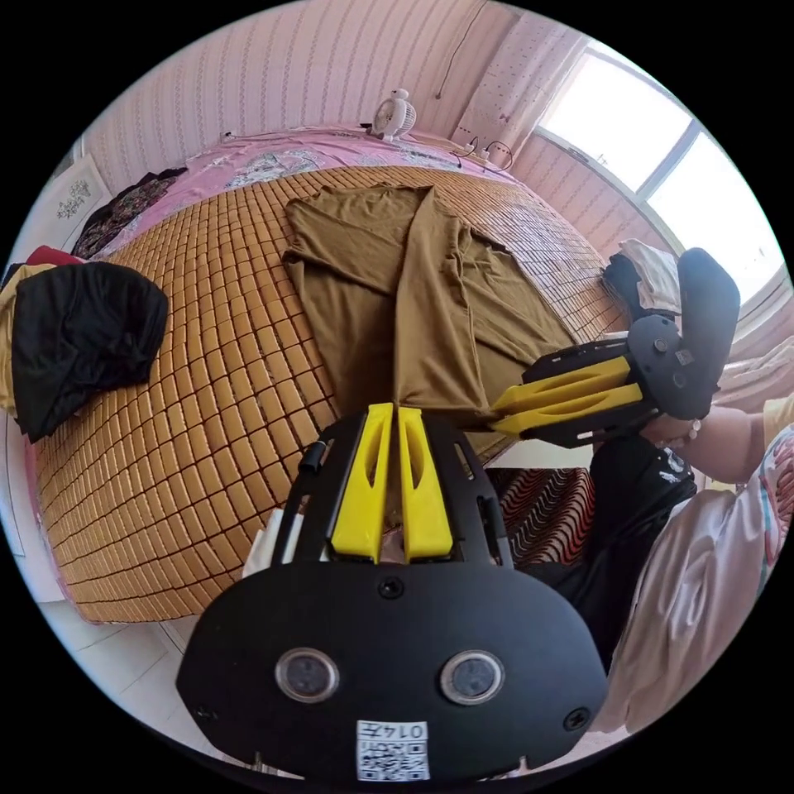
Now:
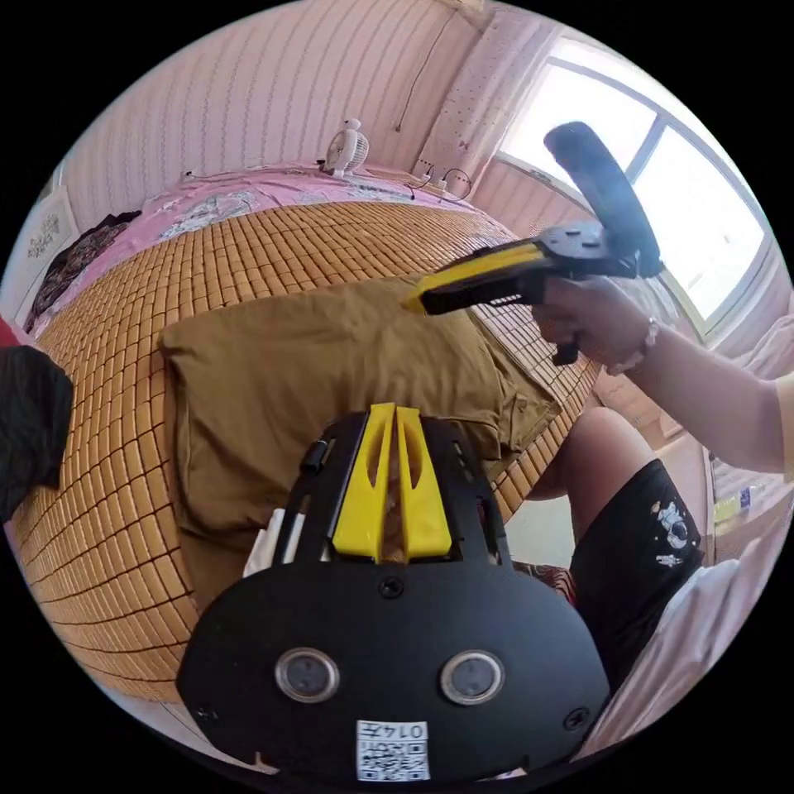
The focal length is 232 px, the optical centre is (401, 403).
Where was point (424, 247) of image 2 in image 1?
[478, 213]
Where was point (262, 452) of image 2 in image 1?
[388, 338]
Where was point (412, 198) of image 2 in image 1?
[459, 166]
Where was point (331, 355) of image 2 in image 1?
[426, 283]
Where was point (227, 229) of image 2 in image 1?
[303, 182]
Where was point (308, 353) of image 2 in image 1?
[410, 280]
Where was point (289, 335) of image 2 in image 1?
[393, 266]
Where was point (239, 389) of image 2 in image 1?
[363, 297]
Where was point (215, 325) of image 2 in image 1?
[328, 253]
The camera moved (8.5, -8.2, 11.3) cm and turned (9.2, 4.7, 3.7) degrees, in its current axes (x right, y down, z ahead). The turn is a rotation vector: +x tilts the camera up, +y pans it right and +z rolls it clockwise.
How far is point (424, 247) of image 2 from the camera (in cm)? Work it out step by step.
Match in image 1: (478, 213)
Lens distortion: too large to triangulate
Depth by eye ~ 50.2 cm
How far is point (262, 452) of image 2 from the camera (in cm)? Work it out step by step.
Match in image 1: (388, 338)
Lens distortion: too large to triangulate
Depth by eye ~ 19.5 cm
